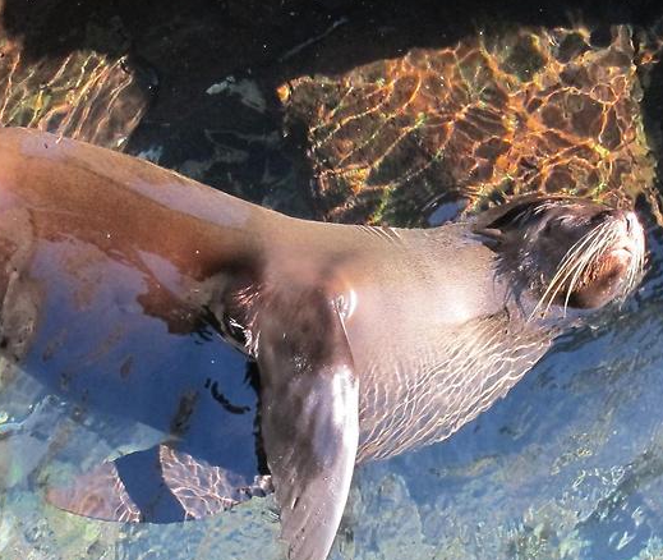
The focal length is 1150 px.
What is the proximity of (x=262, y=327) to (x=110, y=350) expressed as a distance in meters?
0.64

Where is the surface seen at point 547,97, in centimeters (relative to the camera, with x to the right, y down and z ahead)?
(97, -82, 518)

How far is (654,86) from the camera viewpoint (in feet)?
17.3

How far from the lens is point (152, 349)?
407 cm

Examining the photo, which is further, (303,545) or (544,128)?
(544,128)

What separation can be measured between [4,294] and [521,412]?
2.38 metres

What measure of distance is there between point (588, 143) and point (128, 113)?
6.71 ft

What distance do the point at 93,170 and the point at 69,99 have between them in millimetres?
888

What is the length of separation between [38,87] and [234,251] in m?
1.44

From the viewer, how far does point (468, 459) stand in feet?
17.1

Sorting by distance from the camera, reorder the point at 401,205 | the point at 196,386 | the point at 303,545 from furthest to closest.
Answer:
the point at 401,205 > the point at 196,386 > the point at 303,545

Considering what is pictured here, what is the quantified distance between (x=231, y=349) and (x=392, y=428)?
772 mm

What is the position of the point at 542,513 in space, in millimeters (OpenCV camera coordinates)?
(965, 1067, 5235)

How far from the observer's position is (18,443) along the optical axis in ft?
16.2

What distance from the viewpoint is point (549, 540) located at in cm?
524

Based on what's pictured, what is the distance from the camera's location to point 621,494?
5272 mm

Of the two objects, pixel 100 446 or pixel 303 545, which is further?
pixel 100 446

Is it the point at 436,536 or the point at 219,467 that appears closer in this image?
the point at 219,467

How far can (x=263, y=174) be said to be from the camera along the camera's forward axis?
5.19 meters

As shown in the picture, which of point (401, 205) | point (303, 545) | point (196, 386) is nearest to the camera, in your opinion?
point (303, 545)

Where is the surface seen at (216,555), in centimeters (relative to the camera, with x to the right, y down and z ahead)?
(-51, 121, 504)

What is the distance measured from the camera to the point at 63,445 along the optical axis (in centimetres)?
489

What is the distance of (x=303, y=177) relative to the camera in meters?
5.16
